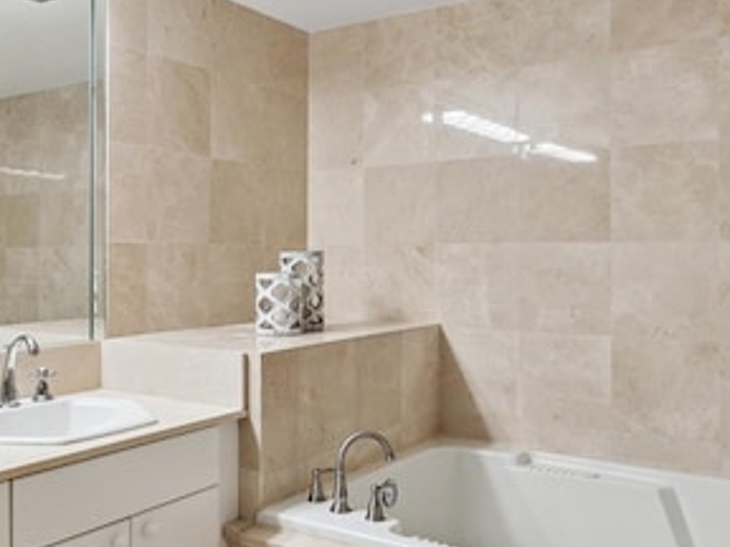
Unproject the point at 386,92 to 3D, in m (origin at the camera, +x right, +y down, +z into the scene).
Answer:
(0.08, -0.77, 3.32)

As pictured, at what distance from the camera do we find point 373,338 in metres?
2.74

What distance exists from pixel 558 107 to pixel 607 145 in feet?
0.76

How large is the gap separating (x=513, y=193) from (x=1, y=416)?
2003mm

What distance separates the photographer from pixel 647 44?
2823mm

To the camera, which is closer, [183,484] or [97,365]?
[183,484]

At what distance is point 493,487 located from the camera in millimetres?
2911

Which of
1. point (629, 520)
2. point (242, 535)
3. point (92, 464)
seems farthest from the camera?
point (629, 520)

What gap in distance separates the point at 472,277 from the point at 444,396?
19.7 inches

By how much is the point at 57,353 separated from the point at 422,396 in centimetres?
141

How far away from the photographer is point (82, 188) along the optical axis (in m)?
2.53

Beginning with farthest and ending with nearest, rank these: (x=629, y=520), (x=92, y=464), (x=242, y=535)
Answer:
(x=629, y=520)
(x=242, y=535)
(x=92, y=464)

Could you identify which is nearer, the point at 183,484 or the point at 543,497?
the point at 183,484

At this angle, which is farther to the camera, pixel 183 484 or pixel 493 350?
pixel 493 350

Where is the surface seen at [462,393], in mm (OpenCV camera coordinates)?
(375, 486, 3164)

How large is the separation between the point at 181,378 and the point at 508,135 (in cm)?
158

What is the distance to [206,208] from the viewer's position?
2960 millimetres

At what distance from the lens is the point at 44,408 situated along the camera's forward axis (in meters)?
2.16

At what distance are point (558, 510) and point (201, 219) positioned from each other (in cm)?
168

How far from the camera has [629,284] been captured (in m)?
2.85

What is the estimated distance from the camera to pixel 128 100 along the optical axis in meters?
2.63

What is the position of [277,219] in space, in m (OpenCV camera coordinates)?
(-0.40, -0.24, 3.34)

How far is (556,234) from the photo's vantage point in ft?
9.76
